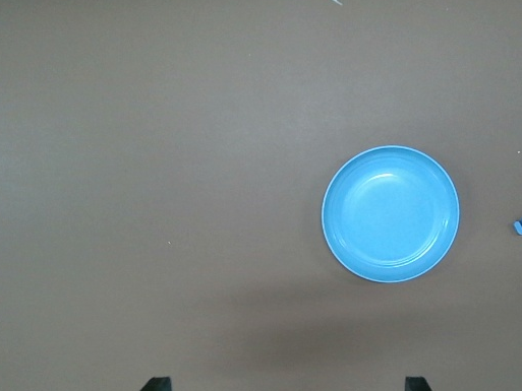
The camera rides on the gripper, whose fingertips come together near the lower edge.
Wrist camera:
Prompt: Which way must you shift to be aligned with the blue plate at 391,199: left or right?
Response: right

Prompt: how far is the blue plate at 391,199 in front of gripper along the direction its pointing
Response: 0.422 metres

